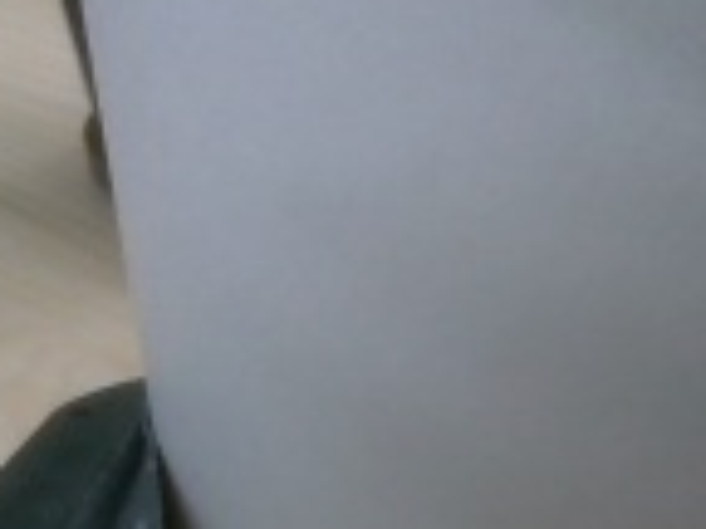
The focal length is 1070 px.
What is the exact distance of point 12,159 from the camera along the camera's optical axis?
35.6cm

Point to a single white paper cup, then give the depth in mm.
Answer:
(531,232), 57 mm

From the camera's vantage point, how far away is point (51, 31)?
0.464 metres

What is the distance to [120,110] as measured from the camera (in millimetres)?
70

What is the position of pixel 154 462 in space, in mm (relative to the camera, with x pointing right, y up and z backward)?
(-15, -15, -83)

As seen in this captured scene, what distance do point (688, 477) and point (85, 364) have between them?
21.0cm

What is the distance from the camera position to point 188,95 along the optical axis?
63 millimetres

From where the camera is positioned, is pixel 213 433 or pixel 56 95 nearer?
pixel 213 433

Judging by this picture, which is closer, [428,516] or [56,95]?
[428,516]

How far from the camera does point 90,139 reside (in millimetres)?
344

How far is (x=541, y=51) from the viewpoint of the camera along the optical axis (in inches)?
2.15

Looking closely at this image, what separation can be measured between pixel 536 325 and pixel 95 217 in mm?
274

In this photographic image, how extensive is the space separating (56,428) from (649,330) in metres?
0.048

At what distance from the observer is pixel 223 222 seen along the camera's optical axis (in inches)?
2.53

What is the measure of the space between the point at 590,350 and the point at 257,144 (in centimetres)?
2.2

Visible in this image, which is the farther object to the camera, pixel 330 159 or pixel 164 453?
pixel 164 453

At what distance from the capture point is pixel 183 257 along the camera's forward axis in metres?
0.068

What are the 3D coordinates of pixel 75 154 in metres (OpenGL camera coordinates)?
(-0.089, 0.035, -0.358)
